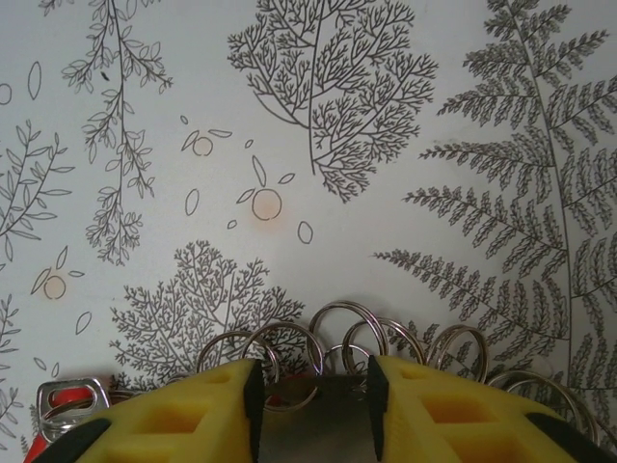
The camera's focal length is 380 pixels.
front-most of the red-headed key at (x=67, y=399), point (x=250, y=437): point (x=250, y=437)
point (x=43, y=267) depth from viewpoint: 11.6 cm
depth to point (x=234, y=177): 11.0 cm
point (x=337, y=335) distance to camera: 10.8 cm
